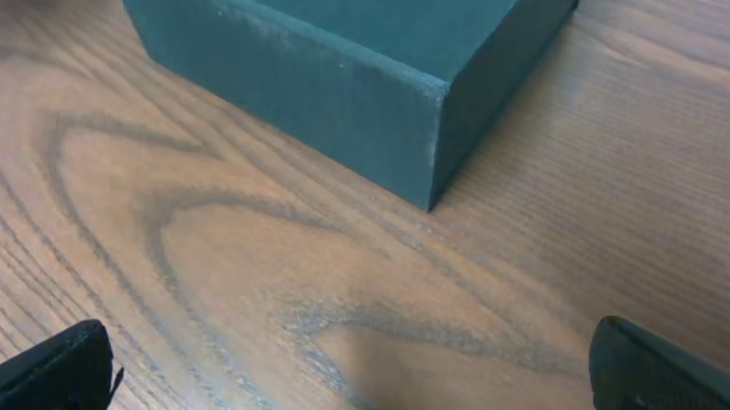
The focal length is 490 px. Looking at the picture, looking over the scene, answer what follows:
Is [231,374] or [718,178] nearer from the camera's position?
[231,374]

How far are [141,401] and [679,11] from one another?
359 millimetres

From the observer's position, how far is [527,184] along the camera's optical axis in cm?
24.0

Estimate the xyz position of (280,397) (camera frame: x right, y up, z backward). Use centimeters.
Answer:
(-3.3, -7.4, -19.2)

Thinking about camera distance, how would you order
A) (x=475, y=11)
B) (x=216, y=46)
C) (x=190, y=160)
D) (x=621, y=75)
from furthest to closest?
(x=621, y=75), (x=190, y=160), (x=216, y=46), (x=475, y=11)

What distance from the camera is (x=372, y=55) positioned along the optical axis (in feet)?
0.571

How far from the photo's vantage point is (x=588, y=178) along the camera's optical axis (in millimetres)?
240

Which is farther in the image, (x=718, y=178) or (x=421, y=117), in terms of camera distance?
(x=718, y=178)

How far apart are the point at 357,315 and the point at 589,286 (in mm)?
98

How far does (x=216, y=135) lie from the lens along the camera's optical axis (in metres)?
0.264

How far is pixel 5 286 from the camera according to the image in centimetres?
22.2

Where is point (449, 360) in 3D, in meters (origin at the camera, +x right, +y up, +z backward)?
(0.033, -0.061, -0.197)

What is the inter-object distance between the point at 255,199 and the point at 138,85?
118 mm

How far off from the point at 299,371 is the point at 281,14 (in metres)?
0.141

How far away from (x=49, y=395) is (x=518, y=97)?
0.823 ft

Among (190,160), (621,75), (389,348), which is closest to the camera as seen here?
(389,348)

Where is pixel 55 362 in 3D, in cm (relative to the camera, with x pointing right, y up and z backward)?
(-4.9, -2.5, -7.7)

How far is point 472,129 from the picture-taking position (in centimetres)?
22.8

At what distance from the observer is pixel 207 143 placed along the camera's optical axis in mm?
261

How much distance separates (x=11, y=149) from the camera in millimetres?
266

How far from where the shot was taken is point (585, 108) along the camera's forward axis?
26.3 cm

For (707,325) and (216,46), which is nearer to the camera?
(707,325)

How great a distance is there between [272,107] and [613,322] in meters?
0.191
